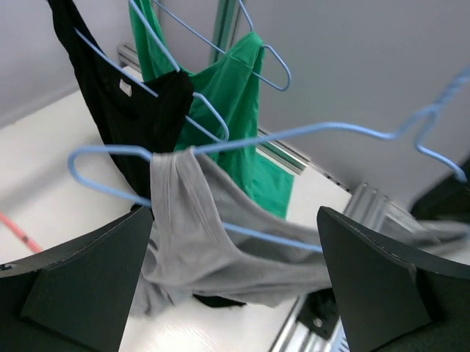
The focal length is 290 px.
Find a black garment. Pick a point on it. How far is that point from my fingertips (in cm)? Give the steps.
Where the fingertips would meet: at (233, 213), depth ≈ 14.9 cm
Black garment: at (446, 202), depth ≈ 20.3 cm
Ahead = object depth - fingertip depth = 20.3 - 14.9 = 5.4 cm
Right of the fingertips ≈ 15.1 cm
Down from the fingertips ≈ -0.2 cm
Straight-line distance = √(ahead² + right² + down²) = √(5.4² + 15.1² + (-0.2)²) = 16.0 cm
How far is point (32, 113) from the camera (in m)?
0.655
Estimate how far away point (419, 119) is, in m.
0.581
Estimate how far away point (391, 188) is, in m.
0.729
